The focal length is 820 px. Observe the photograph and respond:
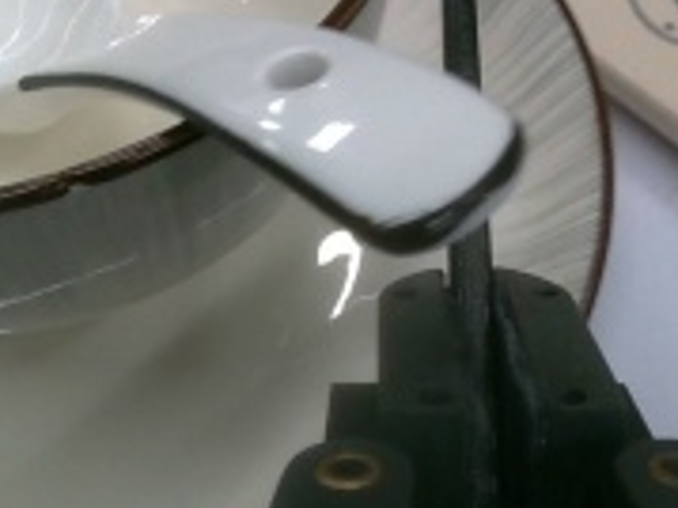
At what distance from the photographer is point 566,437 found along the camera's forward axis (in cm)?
7.4

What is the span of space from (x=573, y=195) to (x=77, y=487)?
93 millimetres

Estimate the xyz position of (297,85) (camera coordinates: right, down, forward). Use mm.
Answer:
(-3, -15, 72)

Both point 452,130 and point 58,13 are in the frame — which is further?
point 58,13

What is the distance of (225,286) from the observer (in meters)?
0.149

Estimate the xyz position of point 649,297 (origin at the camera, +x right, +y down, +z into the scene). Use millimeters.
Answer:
(62, 9, 159)

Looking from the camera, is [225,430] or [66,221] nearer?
[66,221]

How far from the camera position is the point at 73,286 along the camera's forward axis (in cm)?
9.5

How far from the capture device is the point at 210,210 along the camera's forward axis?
9.5 centimetres

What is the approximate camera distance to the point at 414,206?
0.061 m

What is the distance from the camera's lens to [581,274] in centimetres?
12.0

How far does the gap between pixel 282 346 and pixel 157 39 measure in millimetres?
68

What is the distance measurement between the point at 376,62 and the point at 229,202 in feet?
0.102

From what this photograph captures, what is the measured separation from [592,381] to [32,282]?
60 mm

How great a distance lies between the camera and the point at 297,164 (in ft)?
0.217

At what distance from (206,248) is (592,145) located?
0.071m

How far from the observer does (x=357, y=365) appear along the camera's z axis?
14.2 cm

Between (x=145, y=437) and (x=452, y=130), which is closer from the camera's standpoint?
(x=452, y=130)

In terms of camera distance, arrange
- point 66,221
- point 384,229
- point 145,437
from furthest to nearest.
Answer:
point 145,437 → point 66,221 → point 384,229

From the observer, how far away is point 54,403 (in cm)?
13.6

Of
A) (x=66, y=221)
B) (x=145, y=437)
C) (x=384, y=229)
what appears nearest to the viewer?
(x=384, y=229)

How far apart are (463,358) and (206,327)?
0.068 metres

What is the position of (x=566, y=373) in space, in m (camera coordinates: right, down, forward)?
(0.023, 0.012, 0.081)
